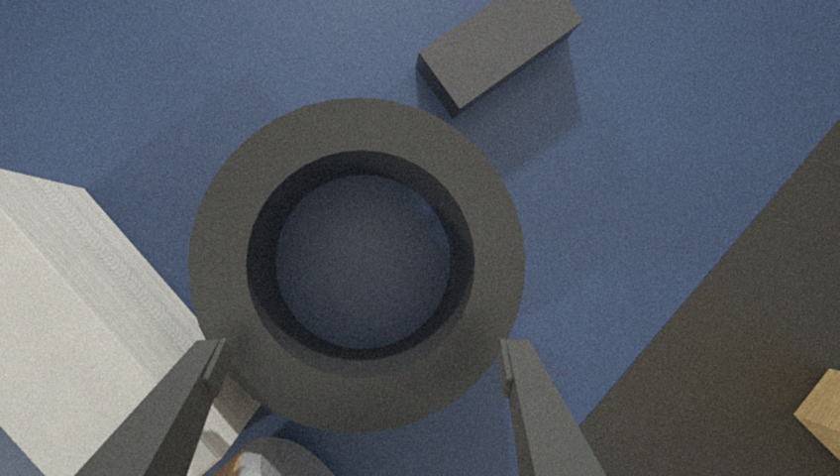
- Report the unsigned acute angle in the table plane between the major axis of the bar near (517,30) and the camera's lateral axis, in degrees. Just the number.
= 37
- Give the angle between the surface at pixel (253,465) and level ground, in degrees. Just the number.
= 78
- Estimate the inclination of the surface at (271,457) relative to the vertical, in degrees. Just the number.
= 0
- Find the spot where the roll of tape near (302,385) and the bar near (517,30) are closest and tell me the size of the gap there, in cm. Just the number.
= 2
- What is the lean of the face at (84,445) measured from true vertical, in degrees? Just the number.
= 90
